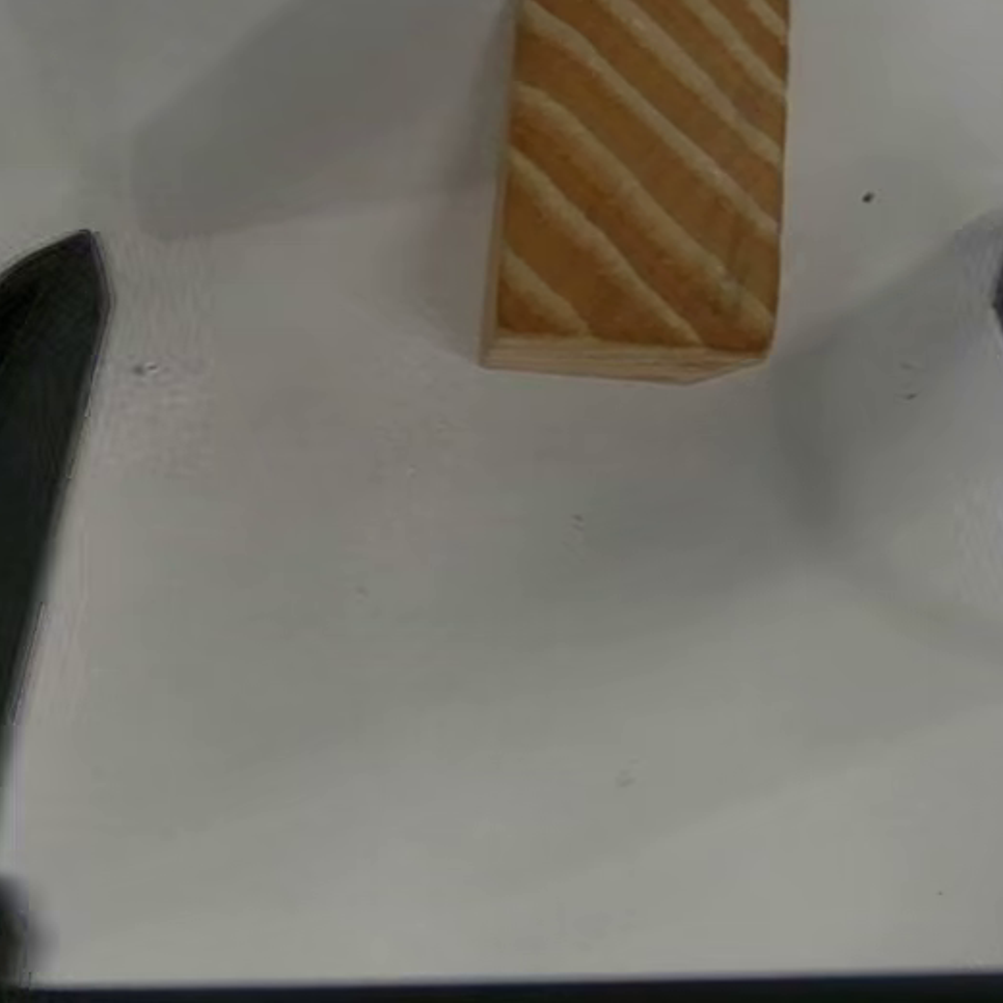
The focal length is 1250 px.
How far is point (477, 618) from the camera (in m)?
0.171
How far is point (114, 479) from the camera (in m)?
0.157
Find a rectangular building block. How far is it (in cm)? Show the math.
Position in the image: (645, 132)
Edge pixels: (504, 161), (781, 184)
Span in pixels = sqrt((781 - 504)^2 + (184 - 161)^2) = 278 px
Actual span ≈ 2.5 cm
Distance from the camera = focal length * actual span / span in pixels = 1250 * 2.5 / 278 = 11.2 cm
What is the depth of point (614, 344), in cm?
11.1
